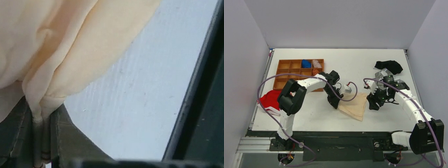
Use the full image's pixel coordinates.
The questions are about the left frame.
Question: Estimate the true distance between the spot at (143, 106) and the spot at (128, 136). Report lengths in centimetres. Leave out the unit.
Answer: 2.7

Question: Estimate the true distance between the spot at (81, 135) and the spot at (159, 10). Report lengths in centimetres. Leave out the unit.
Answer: 12.8

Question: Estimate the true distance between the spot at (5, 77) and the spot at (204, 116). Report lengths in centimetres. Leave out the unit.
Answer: 21.1

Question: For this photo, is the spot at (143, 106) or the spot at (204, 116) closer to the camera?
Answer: spot at (143, 106)

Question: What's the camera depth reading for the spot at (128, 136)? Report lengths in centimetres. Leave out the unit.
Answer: 23.3

